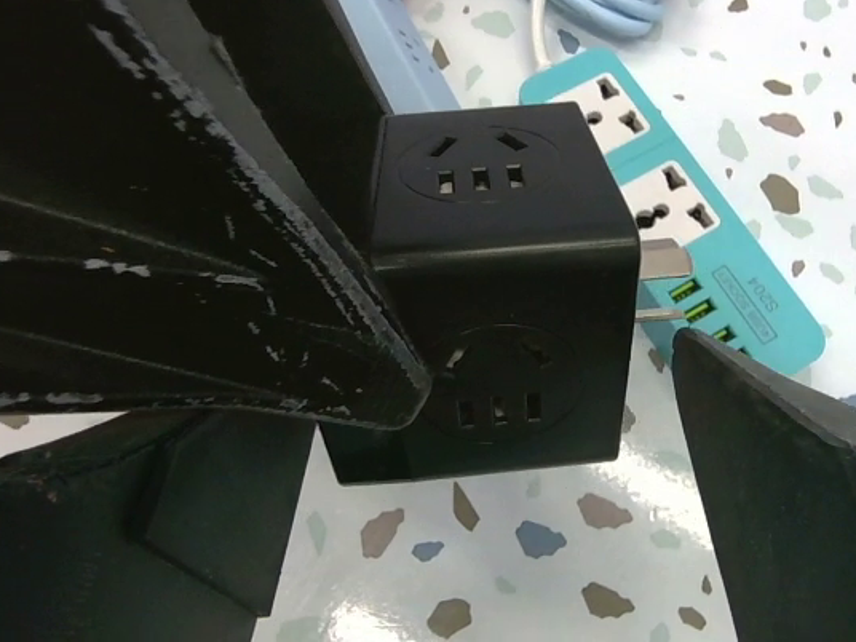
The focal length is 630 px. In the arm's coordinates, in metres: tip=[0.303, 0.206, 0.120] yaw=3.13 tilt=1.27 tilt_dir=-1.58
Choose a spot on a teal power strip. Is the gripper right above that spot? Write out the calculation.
Teal power strip: at (737, 297)
Going straight down, the gripper lands at: (497, 343)
Offset right in the image ≈ 0.090 m
Offset up in the image ≈ 0.040 m
Image right, in the arm's axes = (cos(yaw), sin(yaw)) = (cos(3.13), sin(3.13)) = (-1.000, 0.012)
Image up, in the arm's axes = (-sin(yaw), cos(yaw)) = (-0.012, -1.000)
Move = offset right · image right + offset up · image up = 0.090 · (-1.000, 0.012) + 0.040 · (-0.012, -1.000) = (-0.090, -0.039) m
New position = tip + move = (0.303, 0.206) + (-0.090, -0.039) = (0.213, 0.167) m
Length of the move = √((-0.090)² + (-0.039)²) = 0.098 m
Lined up (within 0.02 m)? 0.098 ≥ 0.02, so no
